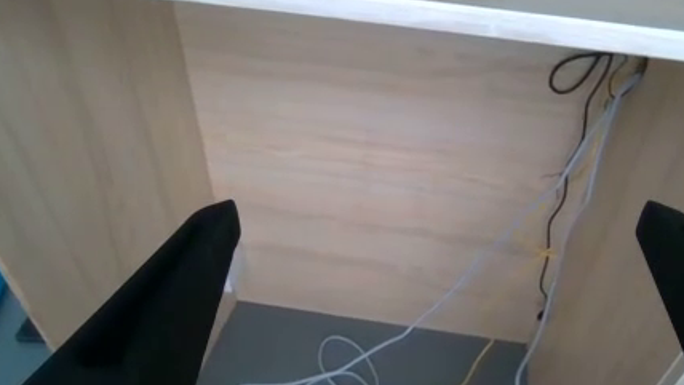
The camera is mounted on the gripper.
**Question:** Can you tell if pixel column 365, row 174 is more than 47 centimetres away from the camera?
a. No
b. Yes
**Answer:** b

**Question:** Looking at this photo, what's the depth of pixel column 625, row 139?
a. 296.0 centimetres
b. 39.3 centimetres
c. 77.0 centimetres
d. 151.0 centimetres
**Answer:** c

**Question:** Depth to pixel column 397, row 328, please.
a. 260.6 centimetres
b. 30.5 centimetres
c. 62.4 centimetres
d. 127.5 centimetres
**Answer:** d

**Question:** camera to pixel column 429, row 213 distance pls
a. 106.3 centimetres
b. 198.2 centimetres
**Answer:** a

